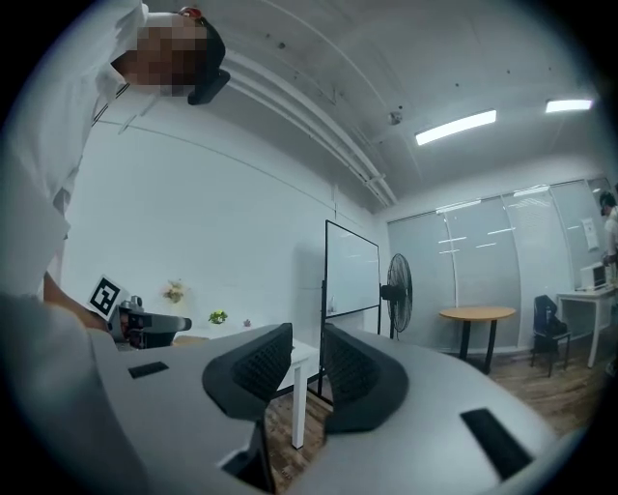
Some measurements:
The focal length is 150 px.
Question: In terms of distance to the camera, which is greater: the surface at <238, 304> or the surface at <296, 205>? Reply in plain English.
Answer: I'd go with the surface at <296, 205>.

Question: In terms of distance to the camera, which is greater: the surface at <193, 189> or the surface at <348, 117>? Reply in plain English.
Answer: I'd go with the surface at <348, 117>.

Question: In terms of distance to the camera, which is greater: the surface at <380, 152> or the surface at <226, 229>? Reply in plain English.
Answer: I'd go with the surface at <380, 152>.

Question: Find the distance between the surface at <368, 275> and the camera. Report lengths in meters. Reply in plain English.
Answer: 1.81 meters.

